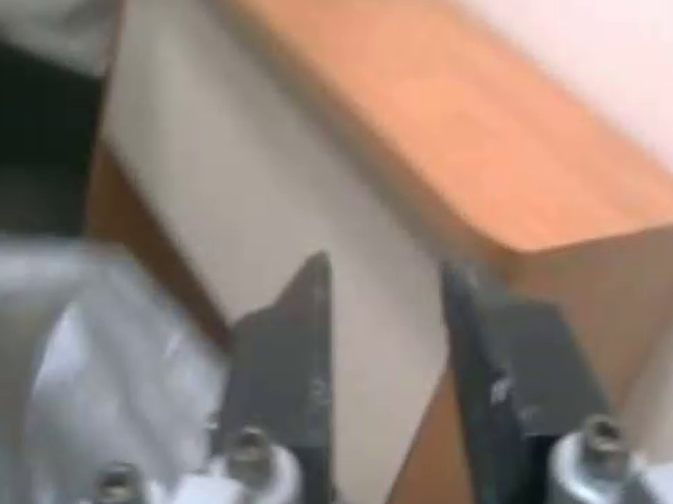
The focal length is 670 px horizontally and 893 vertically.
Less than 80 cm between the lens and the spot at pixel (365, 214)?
Yes.
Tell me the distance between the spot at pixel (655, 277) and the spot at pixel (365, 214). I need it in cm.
roughly 23.8 cm
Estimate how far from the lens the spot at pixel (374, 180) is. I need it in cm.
About 37.4 cm from the camera.
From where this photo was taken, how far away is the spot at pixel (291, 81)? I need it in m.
Looks like 0.409 m.
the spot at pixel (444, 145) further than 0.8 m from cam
No.
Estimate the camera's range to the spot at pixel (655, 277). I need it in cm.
Depth: 47.8 cm.
